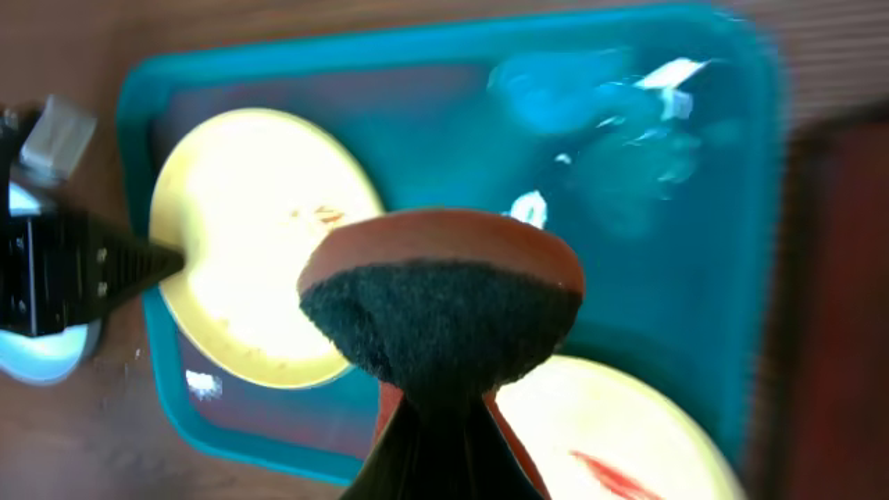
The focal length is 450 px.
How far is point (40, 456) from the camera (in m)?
0.474
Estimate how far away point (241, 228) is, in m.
0.324
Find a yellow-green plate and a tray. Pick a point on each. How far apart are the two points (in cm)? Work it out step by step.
Yellow-green plate: at (264, 182), depth ≈ 31.0 cm
Tray: at (386, 85), depth ≈ 27.0 cm
Difference across the image ≈ 10.3 cm
Depth difference = 31.0 − 27.0 = 4.0 cm
Straight-line distance = √(difference across the image² + depth difference²) = √(10.3² + 4.0²) = 11.0 cm
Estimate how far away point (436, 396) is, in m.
0.076
